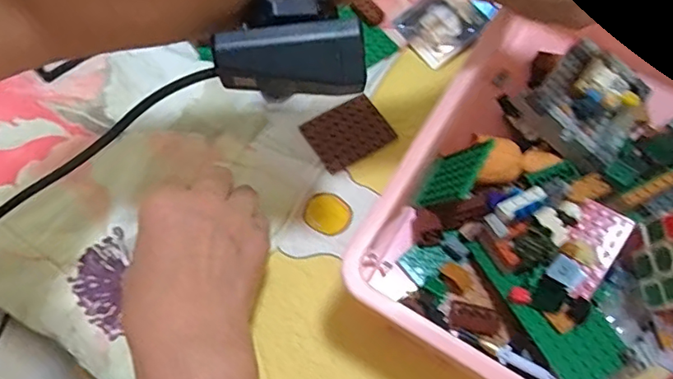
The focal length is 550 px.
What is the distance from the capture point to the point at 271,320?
14.35 inches

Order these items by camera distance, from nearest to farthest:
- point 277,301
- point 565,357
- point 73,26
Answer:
point 73,26, point 565,357, point 277,301

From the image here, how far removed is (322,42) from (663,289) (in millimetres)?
266

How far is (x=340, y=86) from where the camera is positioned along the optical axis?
258 mm

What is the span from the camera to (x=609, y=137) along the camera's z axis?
0.385m

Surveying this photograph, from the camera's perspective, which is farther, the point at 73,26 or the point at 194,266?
the point at 194,266

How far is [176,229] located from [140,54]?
21.2cm

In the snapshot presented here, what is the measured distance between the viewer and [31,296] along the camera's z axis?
1.210ft

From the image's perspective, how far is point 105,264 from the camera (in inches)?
14.41

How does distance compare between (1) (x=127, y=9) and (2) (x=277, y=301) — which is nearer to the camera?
(1) (x=127, y=9)

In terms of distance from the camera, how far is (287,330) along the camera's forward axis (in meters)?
0.363

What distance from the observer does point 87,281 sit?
36.4cm

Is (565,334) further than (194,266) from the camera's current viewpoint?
Yes

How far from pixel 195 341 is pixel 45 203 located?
18.6 cm

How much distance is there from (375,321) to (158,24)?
0.229 meters

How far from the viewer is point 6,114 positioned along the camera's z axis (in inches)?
16.30

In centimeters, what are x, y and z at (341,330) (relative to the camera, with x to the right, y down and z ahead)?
(0.4, 9.4, 36.5)

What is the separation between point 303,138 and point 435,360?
0.186 meters

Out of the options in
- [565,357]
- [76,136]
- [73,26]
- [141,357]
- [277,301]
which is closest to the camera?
[73,26]

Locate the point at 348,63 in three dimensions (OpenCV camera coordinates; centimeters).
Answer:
(0.6, -5.8, 25.3)

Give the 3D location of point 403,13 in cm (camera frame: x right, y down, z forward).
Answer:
(5.9, -15.6, 48.6)

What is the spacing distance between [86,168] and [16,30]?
0.190 meters

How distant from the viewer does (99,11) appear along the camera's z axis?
229mm
